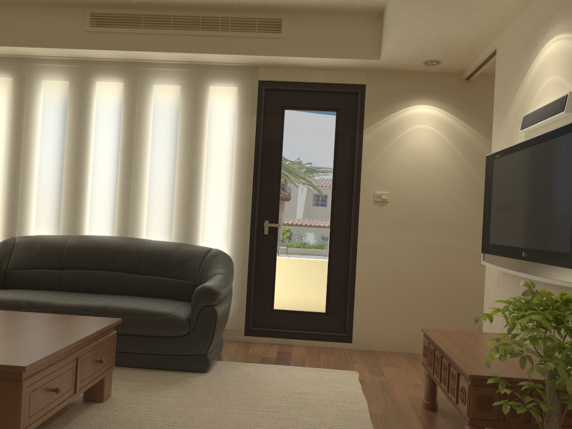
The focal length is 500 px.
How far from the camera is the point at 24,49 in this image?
180 inches

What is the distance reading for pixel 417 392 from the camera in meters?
3.48

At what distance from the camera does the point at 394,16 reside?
140 inches

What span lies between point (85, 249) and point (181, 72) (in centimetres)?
186

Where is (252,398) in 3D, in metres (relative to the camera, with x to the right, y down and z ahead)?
(-0.21, 1.18, 3.17)

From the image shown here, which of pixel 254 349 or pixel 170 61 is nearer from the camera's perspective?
pixel 254 349

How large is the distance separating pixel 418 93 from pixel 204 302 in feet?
8.93

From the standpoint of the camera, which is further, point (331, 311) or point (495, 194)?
point (331, 311)

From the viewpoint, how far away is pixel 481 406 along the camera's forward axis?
89.5 inches

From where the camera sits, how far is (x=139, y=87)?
4733mm

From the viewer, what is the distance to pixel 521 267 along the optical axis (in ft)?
9.18

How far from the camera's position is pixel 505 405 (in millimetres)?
1952

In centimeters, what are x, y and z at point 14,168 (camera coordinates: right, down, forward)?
(-262, -44, 479)

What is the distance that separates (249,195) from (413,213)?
5.01 feet

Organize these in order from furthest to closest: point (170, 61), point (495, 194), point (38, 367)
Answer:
point (170, 61)
point (495, 194)
point (38, 367)

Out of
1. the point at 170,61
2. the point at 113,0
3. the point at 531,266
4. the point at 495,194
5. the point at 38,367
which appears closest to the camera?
the point at 38,367

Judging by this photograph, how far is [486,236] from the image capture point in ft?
11.0

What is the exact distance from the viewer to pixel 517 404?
6.36 feet

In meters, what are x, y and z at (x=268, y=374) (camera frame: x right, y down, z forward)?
(-0.13, 1.19, 3.69)

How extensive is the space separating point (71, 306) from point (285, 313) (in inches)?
74.3

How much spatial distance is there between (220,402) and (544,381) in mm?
1826

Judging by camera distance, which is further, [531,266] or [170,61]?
[170,61]

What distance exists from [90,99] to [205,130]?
116cm
